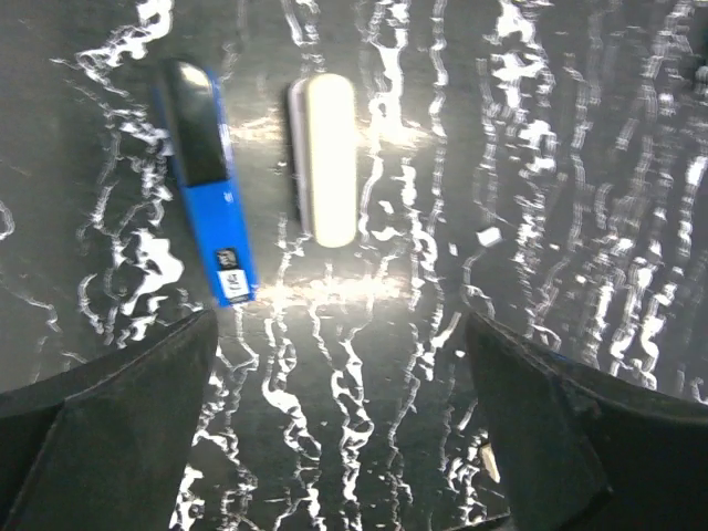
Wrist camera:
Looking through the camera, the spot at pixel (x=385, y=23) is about 11 inches away.
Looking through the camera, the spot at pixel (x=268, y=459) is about 14 inches away.
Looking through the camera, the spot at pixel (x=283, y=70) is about 11 inches away.
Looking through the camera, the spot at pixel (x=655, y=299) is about 17 inches away.
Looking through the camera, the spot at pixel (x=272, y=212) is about 12 inches away.
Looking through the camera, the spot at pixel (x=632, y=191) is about 15 inches away.
